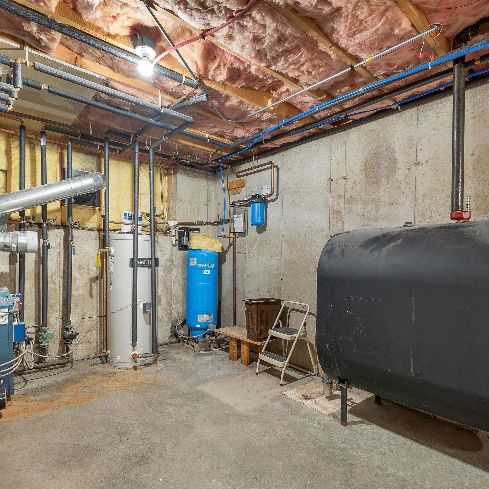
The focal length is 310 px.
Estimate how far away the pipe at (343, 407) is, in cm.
205.0
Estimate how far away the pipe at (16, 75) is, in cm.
185.0
